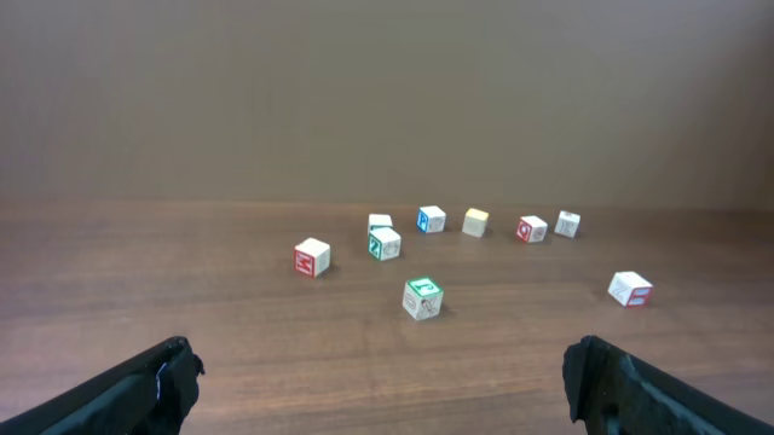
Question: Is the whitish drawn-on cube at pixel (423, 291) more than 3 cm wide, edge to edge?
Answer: yes

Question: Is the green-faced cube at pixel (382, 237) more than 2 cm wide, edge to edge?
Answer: yes

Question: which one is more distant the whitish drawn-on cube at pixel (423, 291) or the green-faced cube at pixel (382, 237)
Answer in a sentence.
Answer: That would be the green-faced cube.

